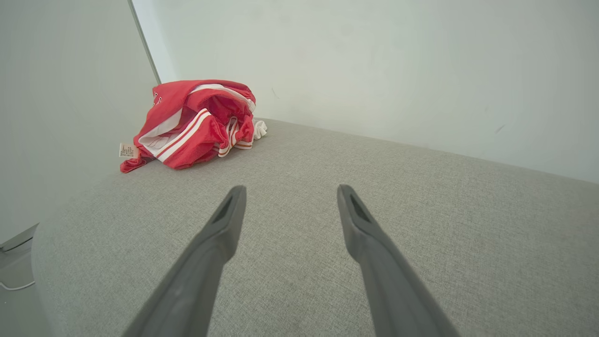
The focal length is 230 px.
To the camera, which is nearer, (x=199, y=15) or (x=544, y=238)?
(x=544, y=238)

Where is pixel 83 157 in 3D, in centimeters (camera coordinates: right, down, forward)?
(-77.6, -10.4, 78.7)

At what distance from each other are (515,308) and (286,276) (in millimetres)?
163

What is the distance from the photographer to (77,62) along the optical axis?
71.2 cm

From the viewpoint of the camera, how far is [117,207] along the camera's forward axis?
1.069 feet

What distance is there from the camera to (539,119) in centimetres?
37.4

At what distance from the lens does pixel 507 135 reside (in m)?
0.41

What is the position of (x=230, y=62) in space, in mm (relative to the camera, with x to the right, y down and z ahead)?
(-234, -411, 748)

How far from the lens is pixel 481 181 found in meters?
0.26

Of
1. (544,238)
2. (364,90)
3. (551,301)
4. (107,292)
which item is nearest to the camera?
(551,301)

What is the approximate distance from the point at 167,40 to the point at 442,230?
3.778 feet

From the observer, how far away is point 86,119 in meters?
0.77

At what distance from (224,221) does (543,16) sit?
52.8cm

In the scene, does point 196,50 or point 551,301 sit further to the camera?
point 196,50

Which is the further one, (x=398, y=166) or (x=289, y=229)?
(x=398, y=166)

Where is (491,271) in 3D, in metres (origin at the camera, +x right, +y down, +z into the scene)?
(0.145, 0.065, 0.170)

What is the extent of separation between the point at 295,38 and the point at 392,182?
49.7 centimetres

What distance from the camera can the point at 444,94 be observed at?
442 millimetres

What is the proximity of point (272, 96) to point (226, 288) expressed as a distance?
2.072 ft

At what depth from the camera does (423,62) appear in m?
0.44

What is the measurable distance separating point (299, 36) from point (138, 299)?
61.8 cm

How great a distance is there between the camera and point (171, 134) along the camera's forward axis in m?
0.38

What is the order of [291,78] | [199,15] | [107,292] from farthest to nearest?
[199,15] > [291,78] > [107,292]
